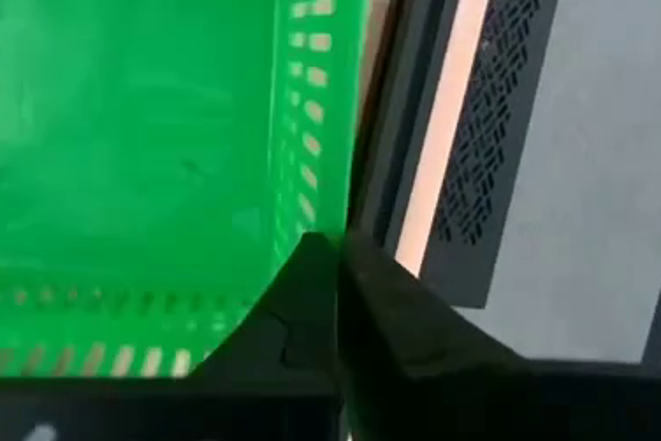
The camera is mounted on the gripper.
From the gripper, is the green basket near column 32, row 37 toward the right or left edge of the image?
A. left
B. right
A.
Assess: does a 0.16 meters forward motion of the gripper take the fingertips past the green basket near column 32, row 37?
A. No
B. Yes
B.
